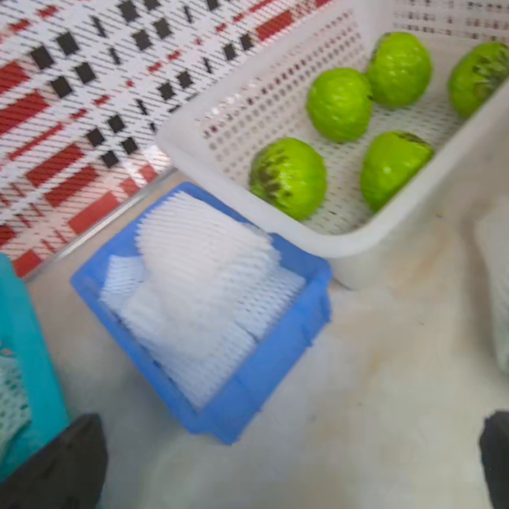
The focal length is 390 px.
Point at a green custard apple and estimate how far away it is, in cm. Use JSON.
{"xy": [289, 168], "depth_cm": 33.6}
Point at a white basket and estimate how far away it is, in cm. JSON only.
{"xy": [250, 110], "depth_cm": 43.2}
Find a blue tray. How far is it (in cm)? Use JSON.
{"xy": [227, 413], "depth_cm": 24.4}
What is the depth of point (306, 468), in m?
0.248
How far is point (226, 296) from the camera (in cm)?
23.7
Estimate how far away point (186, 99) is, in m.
0.559
